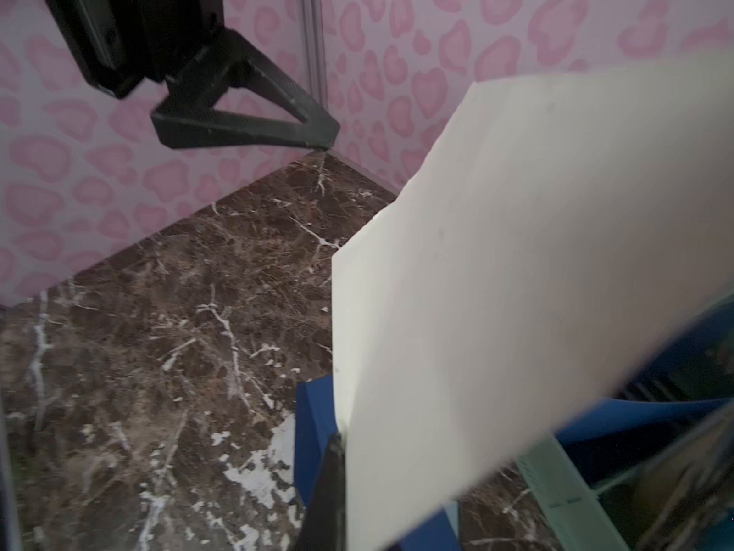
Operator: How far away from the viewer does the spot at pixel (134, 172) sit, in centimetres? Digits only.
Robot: 54.8
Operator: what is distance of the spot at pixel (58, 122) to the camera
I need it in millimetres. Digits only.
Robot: 443
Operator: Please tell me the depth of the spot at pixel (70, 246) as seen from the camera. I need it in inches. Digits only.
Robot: 21.0
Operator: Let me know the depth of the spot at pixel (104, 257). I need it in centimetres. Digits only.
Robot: 58.5
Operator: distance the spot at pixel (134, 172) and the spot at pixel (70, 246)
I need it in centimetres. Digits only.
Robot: 17.5
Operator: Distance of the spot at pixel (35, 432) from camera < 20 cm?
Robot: No.
